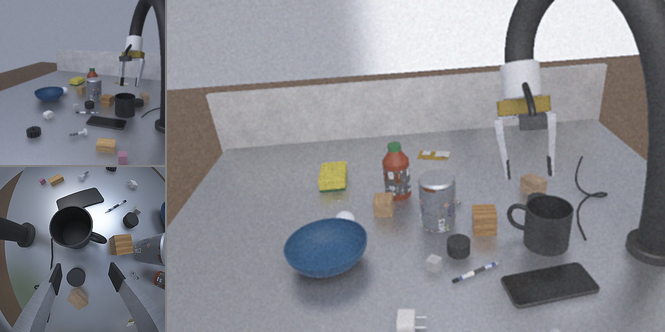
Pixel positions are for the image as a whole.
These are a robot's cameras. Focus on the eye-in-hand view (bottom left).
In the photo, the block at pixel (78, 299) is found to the left of the gripper.
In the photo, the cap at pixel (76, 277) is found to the left of the gripper.
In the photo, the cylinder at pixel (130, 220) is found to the right of the gripper.
